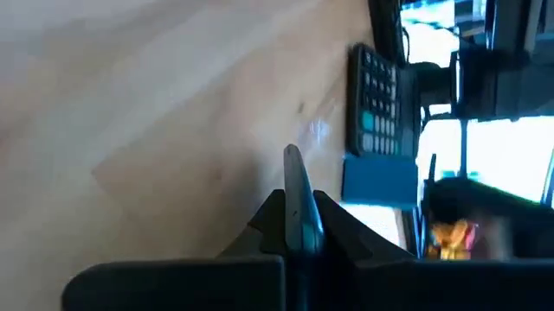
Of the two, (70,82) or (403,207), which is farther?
(403,207)

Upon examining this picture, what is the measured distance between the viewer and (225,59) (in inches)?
5.73

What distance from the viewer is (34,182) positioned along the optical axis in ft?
0.267

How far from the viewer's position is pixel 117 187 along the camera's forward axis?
101 millimetres

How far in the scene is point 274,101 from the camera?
18.3cm

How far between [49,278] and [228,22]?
13.2cm

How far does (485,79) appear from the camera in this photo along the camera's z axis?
331 millimetres

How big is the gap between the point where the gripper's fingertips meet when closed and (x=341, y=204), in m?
0.183

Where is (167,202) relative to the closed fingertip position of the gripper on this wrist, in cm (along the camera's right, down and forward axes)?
(-5.7, 0.1, 0.9)

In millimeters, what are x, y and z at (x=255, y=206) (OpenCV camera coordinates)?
(-13, 30, 168)

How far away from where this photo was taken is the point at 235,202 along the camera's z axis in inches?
6.03

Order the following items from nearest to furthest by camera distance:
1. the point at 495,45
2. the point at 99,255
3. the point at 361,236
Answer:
1. the point at 361,236
2. the point at 99,255
3. the point at 495,45

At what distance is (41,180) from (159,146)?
0.134ft

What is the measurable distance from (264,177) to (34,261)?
11.4 centimetres

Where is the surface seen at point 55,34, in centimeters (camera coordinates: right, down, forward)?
(-6.8, -3.8, 8.5)

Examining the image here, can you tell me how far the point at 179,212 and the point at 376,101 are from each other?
0.255 meters

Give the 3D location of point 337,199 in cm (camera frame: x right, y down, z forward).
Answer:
(5.8, 4.3, 27.2)

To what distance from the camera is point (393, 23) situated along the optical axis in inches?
14.29

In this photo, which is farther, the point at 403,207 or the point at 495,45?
the point at 495,45

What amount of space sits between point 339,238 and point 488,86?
14.42 inches

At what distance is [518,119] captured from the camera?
1.049 ft

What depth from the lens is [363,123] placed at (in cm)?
28.7

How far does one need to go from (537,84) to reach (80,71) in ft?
1.355

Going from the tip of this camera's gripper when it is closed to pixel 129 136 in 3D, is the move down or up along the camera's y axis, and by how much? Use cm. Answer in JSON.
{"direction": "up", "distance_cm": 2.6}

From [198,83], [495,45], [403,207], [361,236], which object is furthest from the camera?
[495,45]

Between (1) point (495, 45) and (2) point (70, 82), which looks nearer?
(2) point (70, 82)

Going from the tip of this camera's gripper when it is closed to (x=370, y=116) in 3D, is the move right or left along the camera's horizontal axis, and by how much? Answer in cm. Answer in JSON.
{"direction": "right", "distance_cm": 8.8}
